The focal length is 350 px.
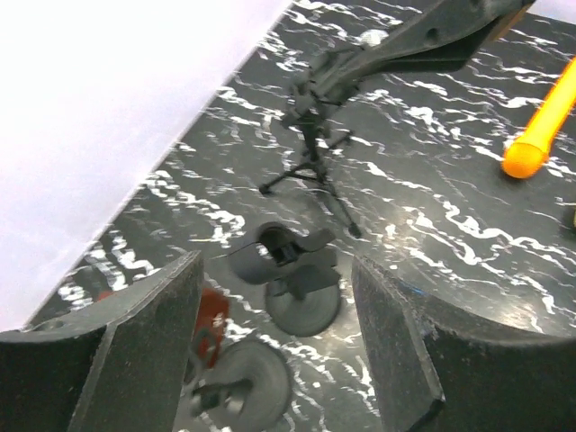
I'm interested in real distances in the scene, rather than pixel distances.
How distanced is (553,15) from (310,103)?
1.927 feet

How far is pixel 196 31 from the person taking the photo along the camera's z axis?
587mm

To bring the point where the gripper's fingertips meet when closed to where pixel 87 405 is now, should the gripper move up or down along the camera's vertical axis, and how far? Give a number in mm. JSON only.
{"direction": "down", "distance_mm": 17}

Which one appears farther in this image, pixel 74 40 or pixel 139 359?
pixel 74 40

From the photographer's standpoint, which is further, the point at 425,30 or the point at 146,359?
the point at 425,30

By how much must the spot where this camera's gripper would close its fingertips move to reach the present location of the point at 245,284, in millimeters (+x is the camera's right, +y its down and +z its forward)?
(-53, 81, 384)

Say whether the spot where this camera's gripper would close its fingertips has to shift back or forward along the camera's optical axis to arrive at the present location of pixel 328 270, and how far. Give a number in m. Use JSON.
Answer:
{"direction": "forward", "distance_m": 0.160}

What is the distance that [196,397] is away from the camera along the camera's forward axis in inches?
12.08

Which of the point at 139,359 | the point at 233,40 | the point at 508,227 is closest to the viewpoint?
the point at 139,359

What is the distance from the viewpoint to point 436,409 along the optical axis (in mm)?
72

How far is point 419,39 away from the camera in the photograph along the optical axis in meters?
0.184

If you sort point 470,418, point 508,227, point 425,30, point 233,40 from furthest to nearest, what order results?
point 233,40 → point 508,227 → point 425,30 → point 470,418

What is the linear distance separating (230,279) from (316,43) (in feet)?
1.553

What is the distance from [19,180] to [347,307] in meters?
0.486

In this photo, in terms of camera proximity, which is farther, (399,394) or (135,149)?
(135,149)

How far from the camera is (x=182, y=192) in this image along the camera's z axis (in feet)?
2.035

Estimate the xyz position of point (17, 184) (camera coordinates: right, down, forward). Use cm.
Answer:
(-36.4, -4.7, 48.1)

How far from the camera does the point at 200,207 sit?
600mm

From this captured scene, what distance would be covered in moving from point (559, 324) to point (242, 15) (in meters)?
0.690

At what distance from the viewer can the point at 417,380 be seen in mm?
81

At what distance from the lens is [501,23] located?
165 mm

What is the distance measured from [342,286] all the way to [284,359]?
128mm

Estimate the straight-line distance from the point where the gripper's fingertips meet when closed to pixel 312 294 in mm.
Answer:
354

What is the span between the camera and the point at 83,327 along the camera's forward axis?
7.1 cm

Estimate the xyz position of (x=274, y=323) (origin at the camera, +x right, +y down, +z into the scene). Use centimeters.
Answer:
(-0.9, 14.9, 50.1)

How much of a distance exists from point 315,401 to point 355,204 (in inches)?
11.09

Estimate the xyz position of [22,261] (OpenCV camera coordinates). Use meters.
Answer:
(-0.401, 0.066, 0.539)
